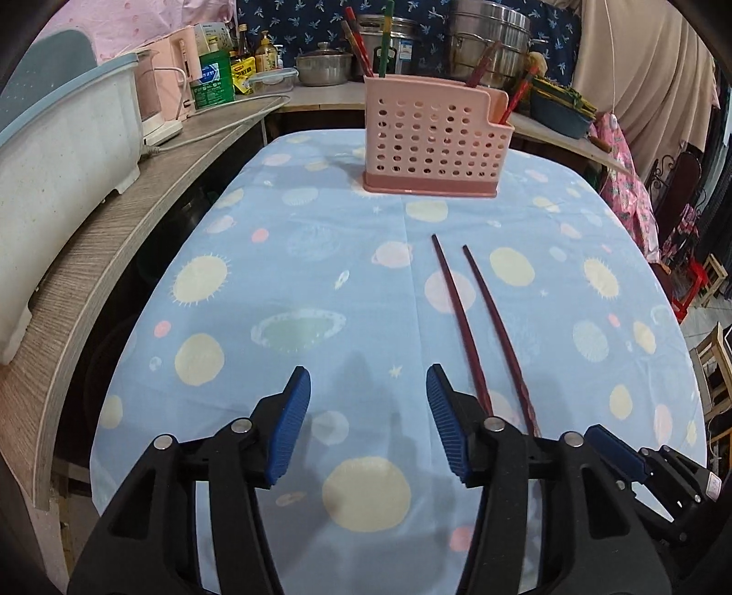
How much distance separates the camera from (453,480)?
0.14 meters

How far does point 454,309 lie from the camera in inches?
8.95

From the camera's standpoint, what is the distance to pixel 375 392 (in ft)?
0.60

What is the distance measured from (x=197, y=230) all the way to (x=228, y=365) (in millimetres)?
194

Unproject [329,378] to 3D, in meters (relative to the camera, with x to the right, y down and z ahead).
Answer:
(-0.026, 0.057, 0.190)

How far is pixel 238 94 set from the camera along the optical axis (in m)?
0.71

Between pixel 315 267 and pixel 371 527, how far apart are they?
0.701 ft

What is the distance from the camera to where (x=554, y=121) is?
0.59 m

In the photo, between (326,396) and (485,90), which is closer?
(326,396)

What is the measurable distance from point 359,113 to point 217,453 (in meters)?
0.69

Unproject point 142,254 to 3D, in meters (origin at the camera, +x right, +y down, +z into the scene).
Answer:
(-0.486, -0.091, 0.462)

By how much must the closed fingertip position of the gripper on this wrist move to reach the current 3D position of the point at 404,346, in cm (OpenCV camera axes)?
(2.8, 0.2, 7.6)

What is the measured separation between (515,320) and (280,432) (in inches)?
8.41

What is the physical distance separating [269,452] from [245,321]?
16.9 cm

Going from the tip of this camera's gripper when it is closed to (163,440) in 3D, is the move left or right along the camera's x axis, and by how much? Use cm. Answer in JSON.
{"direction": "left", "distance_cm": 6.2}

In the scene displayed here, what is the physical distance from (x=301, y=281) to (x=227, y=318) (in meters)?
0.07

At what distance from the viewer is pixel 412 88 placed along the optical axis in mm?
231

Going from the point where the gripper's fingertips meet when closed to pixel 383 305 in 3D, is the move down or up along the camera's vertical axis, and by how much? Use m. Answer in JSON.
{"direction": "up", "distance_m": 0.027}

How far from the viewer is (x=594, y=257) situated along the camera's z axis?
0.906 feet

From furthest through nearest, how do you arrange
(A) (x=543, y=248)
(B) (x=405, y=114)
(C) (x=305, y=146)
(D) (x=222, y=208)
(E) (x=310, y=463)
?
(C) (x=305, y=146) > (D) (x=222, y=208) > (A) (x=543, y=248) > (B) (x=405, y=114) > (E) (x=310, y=463)

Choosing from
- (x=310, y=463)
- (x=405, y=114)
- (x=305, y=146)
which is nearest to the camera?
(x=310, y=463)

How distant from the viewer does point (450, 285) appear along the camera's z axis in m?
0.24

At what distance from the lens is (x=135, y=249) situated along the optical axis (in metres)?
0.20

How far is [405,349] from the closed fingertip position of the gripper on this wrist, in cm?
8.0

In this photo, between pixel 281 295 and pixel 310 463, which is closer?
pixel 310 463

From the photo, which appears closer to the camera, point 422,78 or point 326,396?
point 326,396

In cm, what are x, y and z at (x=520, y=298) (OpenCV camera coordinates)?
(14.4, 0.2, 23.5)
